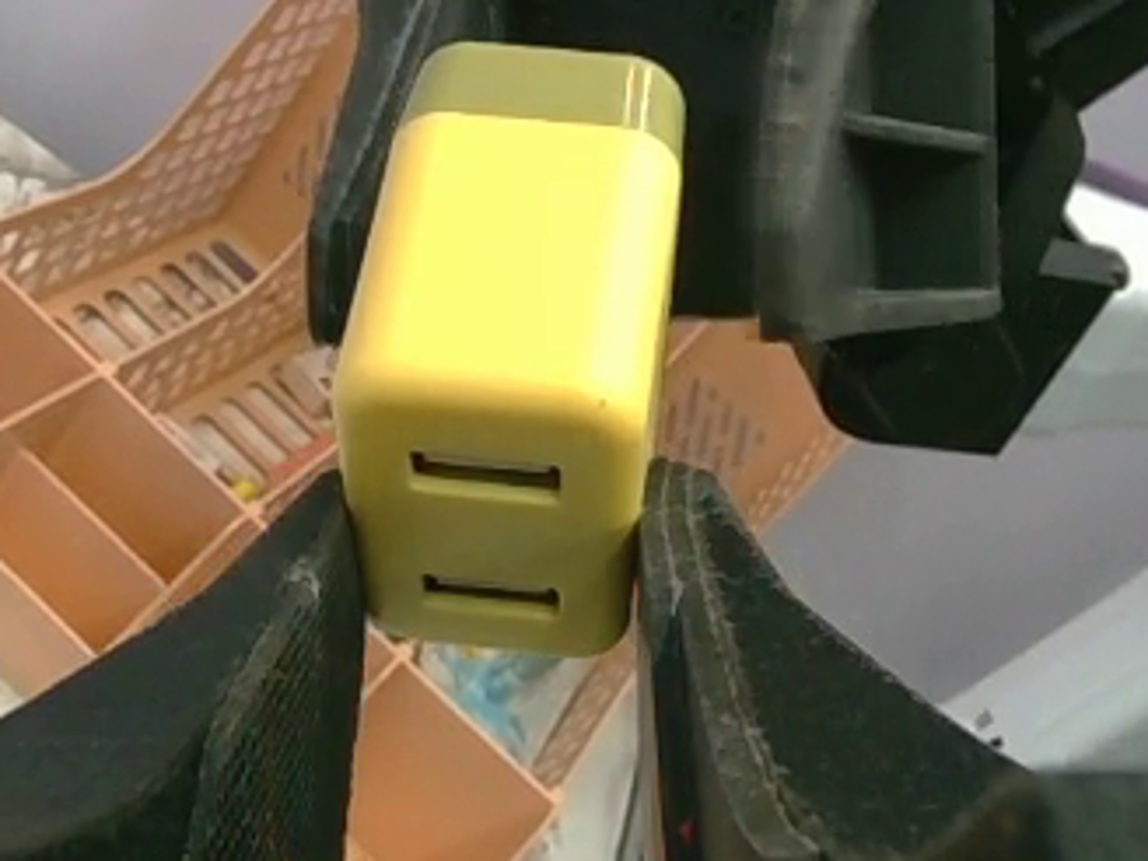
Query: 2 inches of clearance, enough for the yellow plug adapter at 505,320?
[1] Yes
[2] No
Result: [1]
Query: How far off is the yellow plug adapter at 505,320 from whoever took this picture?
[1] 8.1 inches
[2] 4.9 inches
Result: [2]
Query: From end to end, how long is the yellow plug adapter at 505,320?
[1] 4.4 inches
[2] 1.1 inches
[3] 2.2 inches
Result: [3]
